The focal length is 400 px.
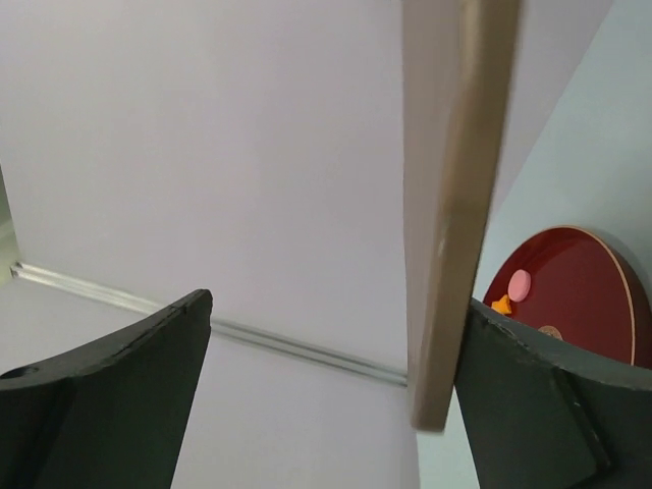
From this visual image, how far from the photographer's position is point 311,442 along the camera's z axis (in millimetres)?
756

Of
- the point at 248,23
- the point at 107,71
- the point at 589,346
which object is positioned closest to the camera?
the point at 589,346

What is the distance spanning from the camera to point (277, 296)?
2.811 feet

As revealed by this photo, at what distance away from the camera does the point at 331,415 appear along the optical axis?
2.677ft

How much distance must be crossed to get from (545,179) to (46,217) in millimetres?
952

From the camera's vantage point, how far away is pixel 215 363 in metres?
0.849

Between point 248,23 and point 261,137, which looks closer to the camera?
point 248,23

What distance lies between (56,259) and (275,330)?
20.62 inches

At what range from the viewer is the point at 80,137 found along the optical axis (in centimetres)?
72.3

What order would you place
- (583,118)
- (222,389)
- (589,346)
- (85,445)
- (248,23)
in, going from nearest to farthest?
(85,445) → (589,346) → (583,118) → (248,23) → (222,389)

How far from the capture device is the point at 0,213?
883 mm

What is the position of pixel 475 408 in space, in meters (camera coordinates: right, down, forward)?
(0.042, 0.046, 0.114)

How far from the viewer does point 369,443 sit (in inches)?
30.81

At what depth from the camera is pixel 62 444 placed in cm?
6.6

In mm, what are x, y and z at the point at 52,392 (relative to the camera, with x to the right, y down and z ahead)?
(-45, 23, 64)

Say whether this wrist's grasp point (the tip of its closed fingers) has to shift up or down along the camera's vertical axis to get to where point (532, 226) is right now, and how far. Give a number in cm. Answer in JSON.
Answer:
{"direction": "up", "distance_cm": 4.8}

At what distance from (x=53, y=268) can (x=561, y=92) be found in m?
1.077

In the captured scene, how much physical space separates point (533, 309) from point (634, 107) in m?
0.253

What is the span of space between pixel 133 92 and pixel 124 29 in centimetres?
9.4

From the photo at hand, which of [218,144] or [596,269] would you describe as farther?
[218,144]

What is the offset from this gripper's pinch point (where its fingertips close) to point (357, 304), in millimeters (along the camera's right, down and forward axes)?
(60, 101, 691)

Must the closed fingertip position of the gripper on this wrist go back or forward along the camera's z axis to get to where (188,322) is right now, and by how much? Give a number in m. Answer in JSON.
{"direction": "back", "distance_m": 0.025}

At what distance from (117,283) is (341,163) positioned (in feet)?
1.964

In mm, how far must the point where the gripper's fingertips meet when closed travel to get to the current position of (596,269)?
377

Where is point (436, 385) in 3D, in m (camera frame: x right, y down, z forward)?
(0.031, 0.040, 0.114)

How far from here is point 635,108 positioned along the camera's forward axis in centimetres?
42.5

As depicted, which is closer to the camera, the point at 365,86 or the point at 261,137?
the point at 365,86
